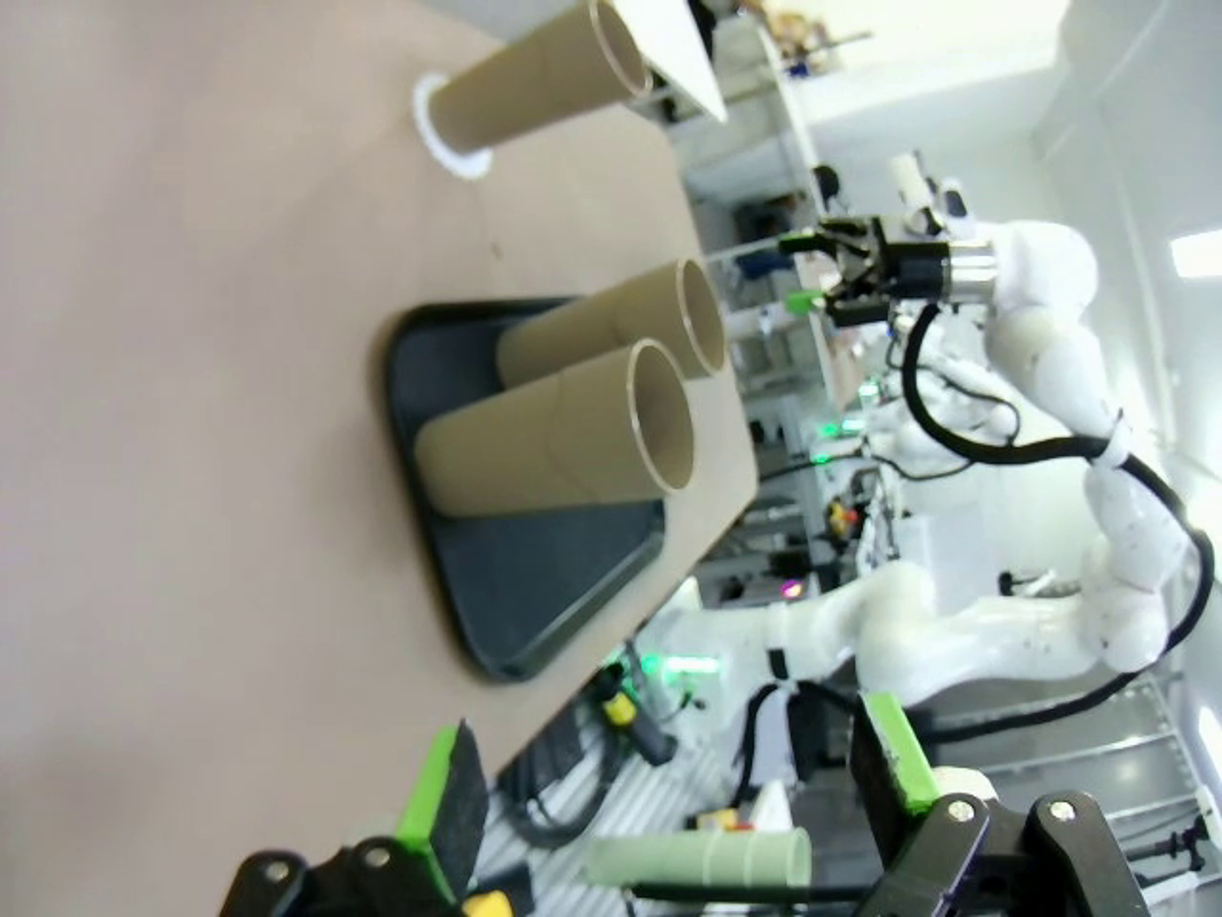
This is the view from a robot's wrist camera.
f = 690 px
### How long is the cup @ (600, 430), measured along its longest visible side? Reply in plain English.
Somewhere around 6.6 inches.

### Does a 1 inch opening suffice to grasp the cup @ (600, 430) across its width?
no

